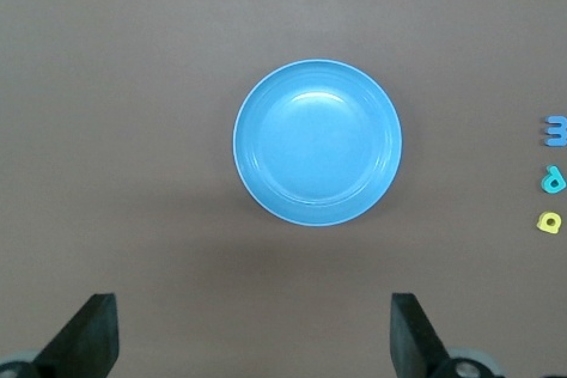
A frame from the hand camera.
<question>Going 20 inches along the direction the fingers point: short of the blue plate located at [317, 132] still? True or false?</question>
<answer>False.</answer>
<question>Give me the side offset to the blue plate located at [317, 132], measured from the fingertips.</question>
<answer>4.9 centimetres right.</answer>
